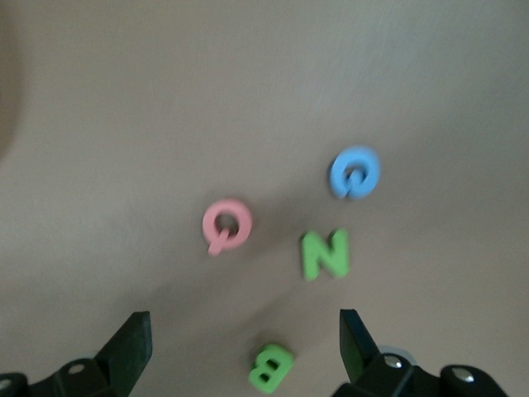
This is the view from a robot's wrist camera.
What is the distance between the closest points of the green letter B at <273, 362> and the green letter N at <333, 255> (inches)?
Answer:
2.1
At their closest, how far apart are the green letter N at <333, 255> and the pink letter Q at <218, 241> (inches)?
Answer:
1.4
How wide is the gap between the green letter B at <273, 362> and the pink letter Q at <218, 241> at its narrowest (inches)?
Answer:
2.9
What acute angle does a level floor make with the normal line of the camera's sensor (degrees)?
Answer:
84
